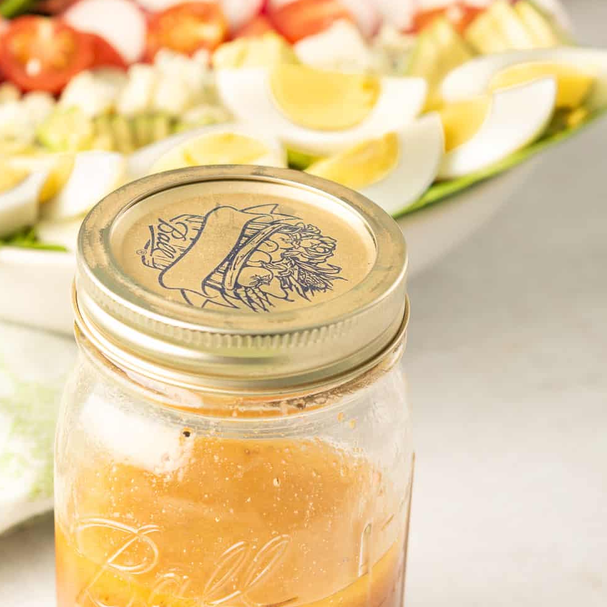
### Give the depth of the gold metal lid relative to the camera. (Unit: mm) Format: JSON
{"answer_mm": 414}

### Say which is nearer to the lens: the glass jar at [235, 477] or the cherry tomato half at [43, 53]. Format: JSON
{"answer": "glass jar"}

### From the camera's point of view, is the hard boiled egg wedge at [321, 103] more than 1000mm away? Format: JSON
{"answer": false}

### Which is further off, point [236, 370] or point [513, 596]? Format: JSON
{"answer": "point [513, 596]"}

### How far from the camera would you say point [411, 141] is, in mm? Format: JSON
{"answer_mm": 548}

